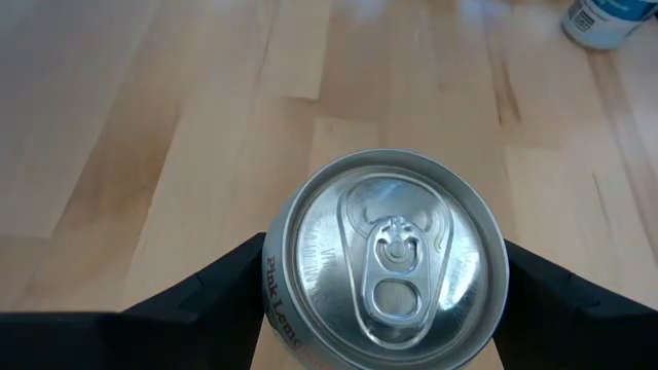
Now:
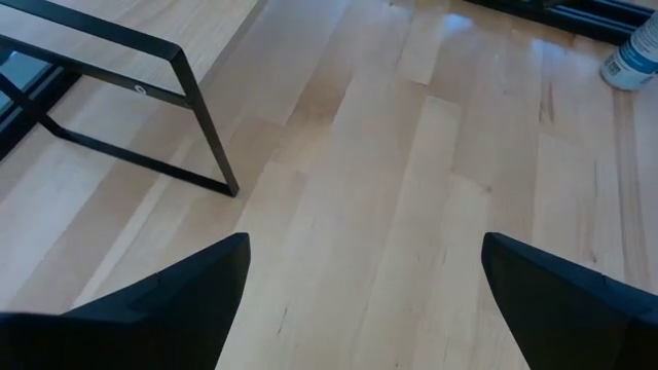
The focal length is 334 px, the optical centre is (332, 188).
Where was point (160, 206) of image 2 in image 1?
out of view
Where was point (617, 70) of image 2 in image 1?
[589, 22]
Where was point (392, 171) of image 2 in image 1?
hidden
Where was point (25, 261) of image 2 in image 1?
out of view
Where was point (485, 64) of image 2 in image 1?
[402, 46]
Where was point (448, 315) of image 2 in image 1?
out of view
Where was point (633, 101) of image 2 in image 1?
[617, 64]
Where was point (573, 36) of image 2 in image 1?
out of view
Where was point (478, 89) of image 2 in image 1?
[398, 91]
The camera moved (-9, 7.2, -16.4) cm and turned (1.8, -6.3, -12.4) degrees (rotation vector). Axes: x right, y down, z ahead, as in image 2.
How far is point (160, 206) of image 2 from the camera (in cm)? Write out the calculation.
Same point in image 1: out of view, so can't triangulate
Estimated depth ~ 31.8 cm
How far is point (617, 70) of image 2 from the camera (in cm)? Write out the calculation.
Same point in image 1: (589, 22)
Lens distortion: small
Corrected for the turn = (589, 22) rotated by (-1.8, 6.3, 12.4) degrees = (682, 86)
Shift in x = 682 - 617 = 65 px
Pixels from centre = 682 - 332 = 350 px
Depth = (focal length * move right - pixels from centre * move ahead) / shift = (334 * (-9) - 350 * (-16.4)) / 65 = (-3006 - (-5740)) / 65 = 2734 / 65 = 42.1 cm
